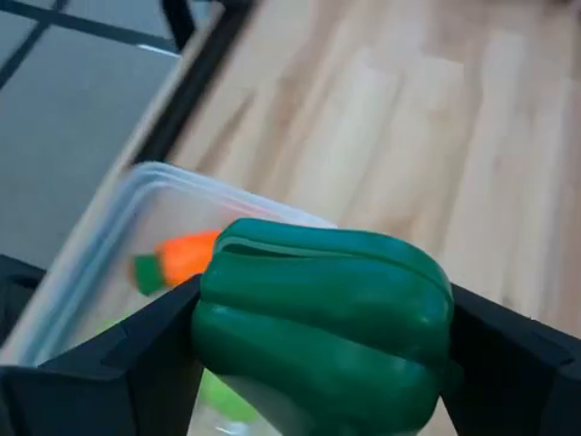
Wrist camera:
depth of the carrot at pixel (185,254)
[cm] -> 27.3
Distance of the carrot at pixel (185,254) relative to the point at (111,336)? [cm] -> 20.9
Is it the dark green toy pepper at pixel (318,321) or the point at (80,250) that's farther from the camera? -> point at (80,250)
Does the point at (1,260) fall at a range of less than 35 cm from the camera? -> No.
